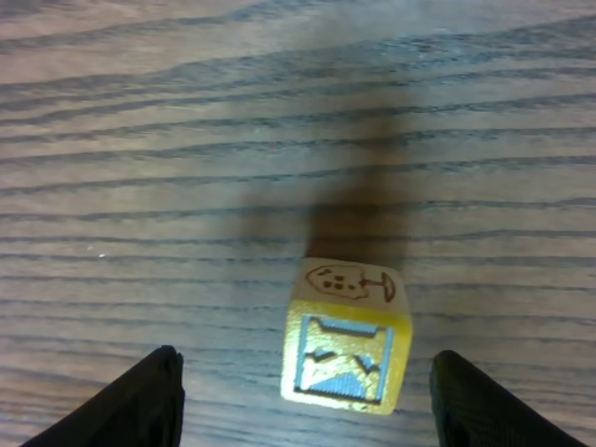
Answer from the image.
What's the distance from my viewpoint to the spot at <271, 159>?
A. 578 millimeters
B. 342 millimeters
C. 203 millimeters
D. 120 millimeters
D

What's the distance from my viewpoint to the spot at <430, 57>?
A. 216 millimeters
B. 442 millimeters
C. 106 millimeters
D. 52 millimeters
C

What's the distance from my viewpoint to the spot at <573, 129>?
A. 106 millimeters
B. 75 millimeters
A

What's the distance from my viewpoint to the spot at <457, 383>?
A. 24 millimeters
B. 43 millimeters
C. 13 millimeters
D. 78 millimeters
D

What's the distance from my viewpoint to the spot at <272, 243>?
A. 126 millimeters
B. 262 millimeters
A

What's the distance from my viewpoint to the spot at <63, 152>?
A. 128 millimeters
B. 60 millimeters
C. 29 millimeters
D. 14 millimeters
A

